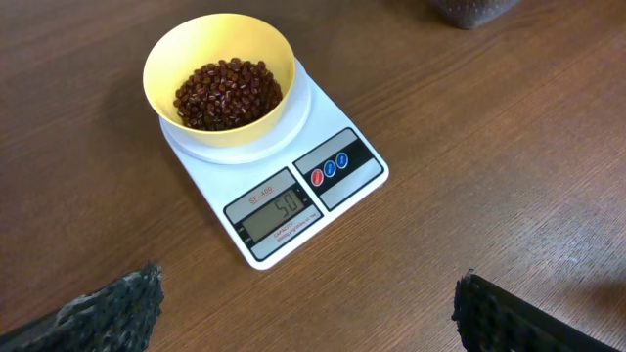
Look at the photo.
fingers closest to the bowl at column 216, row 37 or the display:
the display
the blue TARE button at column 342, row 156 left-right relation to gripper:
right
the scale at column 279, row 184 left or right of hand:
left
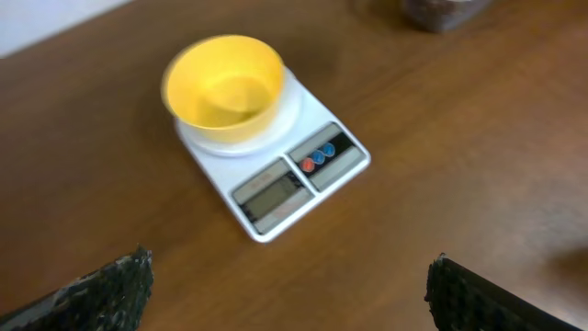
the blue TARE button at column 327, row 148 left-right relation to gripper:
right
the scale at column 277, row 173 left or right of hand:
left
